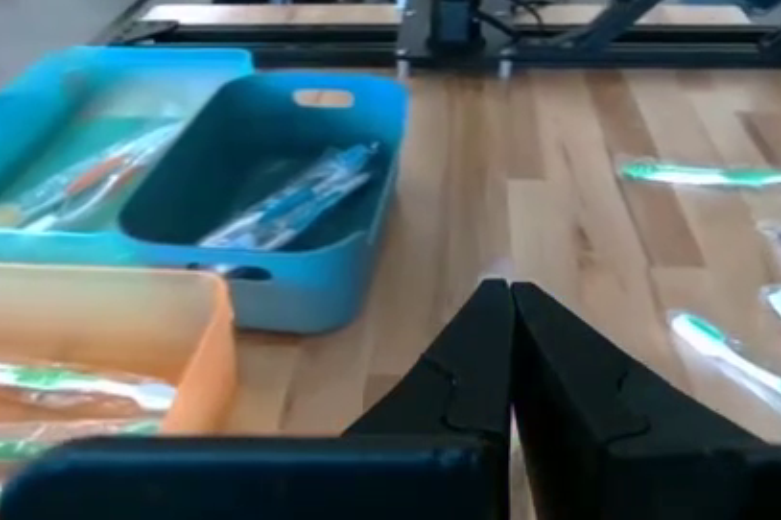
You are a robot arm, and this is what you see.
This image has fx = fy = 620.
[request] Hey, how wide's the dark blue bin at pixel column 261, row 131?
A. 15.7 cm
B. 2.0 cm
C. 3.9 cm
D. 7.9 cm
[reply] A
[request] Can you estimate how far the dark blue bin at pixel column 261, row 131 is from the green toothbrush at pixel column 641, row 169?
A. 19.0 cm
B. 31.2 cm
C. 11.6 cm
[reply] B
